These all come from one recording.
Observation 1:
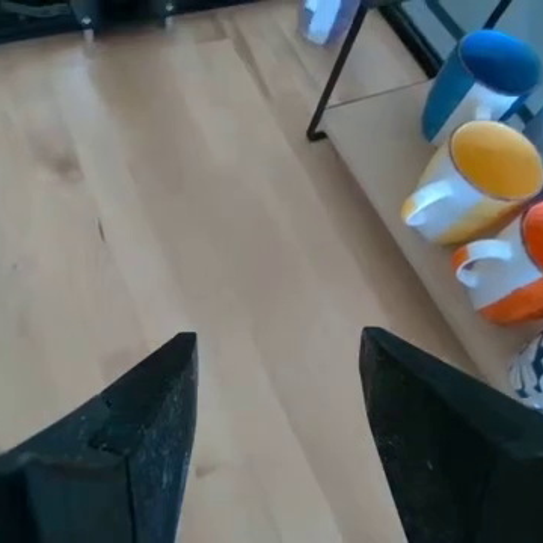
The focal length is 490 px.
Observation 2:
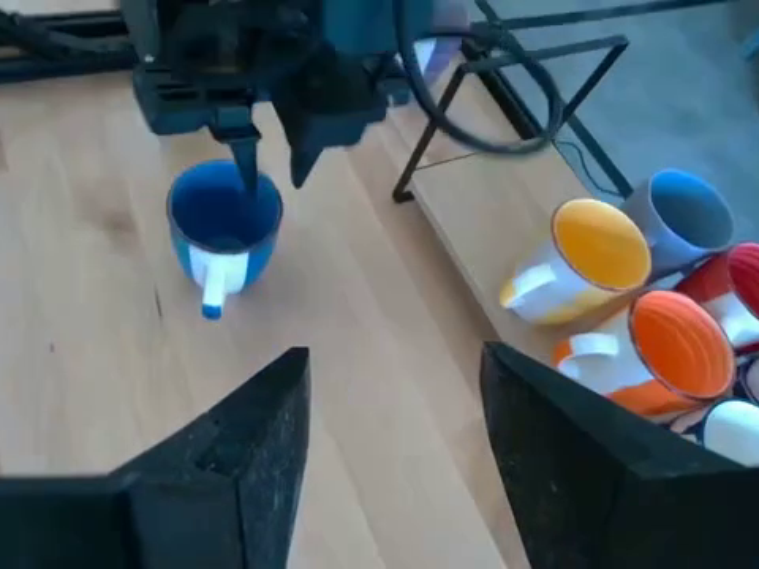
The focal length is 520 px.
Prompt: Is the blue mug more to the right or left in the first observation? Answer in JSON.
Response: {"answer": "right"}

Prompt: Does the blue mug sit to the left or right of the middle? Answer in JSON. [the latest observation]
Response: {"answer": "left"}

